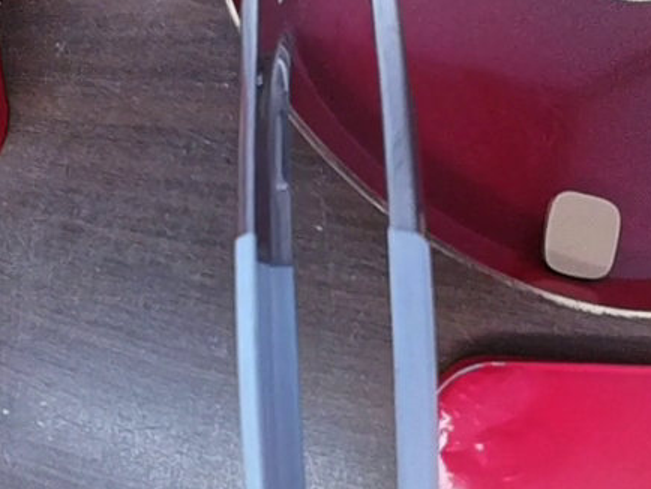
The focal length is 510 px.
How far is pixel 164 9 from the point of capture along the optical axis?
0.586ft

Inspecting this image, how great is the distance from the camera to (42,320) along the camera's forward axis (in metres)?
0.19

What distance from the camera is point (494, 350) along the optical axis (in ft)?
0.56

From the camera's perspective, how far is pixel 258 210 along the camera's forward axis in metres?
0.07

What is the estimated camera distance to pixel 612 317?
16.6 cm

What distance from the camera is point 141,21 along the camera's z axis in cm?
18.0

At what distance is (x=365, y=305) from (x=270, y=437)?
11.9 centimetres

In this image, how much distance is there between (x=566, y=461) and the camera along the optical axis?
16.8cm

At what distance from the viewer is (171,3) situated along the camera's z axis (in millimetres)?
178

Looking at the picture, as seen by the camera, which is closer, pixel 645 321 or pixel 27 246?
pixel 645 321

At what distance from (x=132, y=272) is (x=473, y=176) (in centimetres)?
12.9

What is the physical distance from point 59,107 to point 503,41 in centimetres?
17.3

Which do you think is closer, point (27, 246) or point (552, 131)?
point (552, 131)

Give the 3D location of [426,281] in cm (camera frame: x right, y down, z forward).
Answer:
(1.2, 0.4, 6.1)

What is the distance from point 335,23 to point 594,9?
0.316 feet

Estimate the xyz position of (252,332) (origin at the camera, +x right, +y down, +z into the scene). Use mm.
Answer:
(-9, 11, 61)

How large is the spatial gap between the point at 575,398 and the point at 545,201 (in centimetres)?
7.3

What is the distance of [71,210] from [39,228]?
0.060 feet

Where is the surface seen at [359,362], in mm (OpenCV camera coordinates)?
(12, 42, 177)

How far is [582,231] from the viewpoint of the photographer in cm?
15.3

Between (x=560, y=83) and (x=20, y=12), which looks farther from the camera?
(x=20, y=12)
